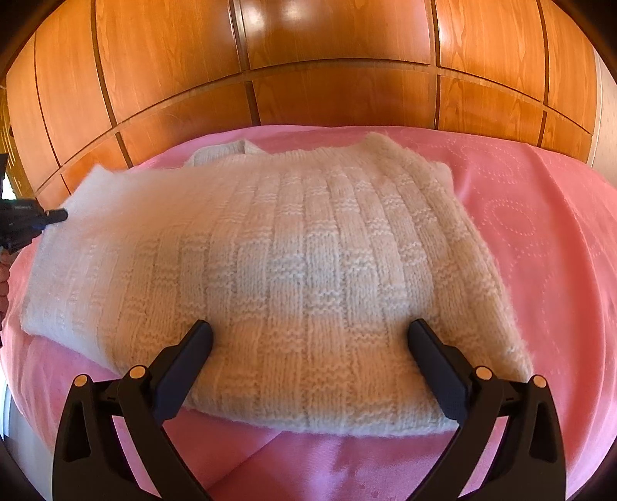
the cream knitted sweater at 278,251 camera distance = 11.8 cm
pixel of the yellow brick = No yellow brick visible
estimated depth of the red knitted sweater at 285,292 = No red knitted sweater visible
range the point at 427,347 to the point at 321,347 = 4.4 cm
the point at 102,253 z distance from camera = 13.1 cm
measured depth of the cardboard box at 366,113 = Not in frame
